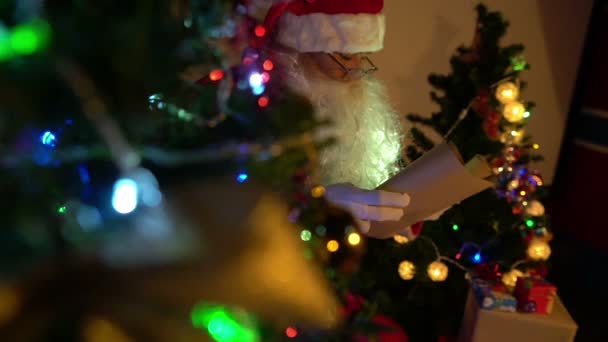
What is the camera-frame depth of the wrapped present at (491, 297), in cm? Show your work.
Opposite edges: (471, 285), (516, 309)
Actual span parallel to the image plane ≈ 11.5 cm
Span in the image = √((516 - 471)² + (309 - 285)²) = 51 px
Focal length ≈ 500 px
Depth = focal length · actual span / span in the image = 500 · 11.5 / 51 = 112.7 cm
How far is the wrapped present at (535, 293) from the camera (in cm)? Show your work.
Opposite edges: (513, 294), (556, 294)
Actual span parallel to the image plane ≈ 9.5 cm
Span in the image = 556 - 513 = 43 px
Depth = focal length · actual span / span in the image = 500 · 9.5 / 43 = 110.5 cm
